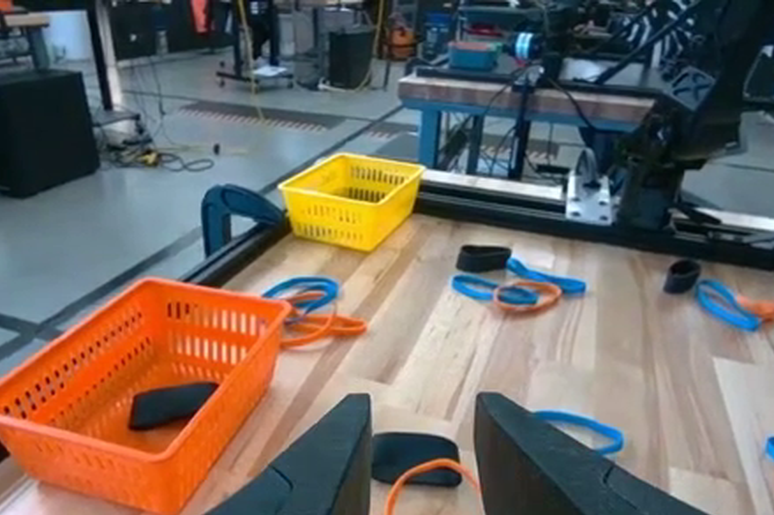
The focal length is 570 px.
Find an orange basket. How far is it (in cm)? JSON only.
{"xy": [180, 334], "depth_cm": 40.1}
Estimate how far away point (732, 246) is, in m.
0.59
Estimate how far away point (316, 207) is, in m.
0.58
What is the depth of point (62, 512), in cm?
29.1
